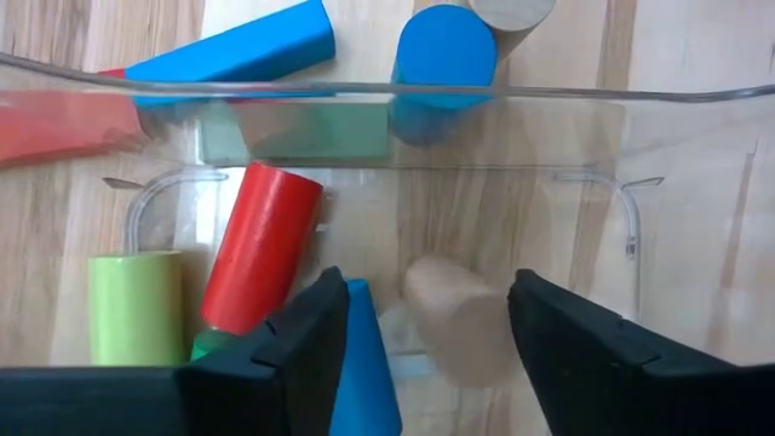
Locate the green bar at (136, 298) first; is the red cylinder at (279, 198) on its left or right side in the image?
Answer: Right
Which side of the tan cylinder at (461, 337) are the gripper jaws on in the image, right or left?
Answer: Left
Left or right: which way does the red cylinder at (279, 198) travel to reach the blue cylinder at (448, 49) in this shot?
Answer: Right
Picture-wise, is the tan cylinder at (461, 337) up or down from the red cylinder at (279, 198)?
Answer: Down
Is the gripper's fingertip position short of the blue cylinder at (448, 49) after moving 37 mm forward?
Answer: No
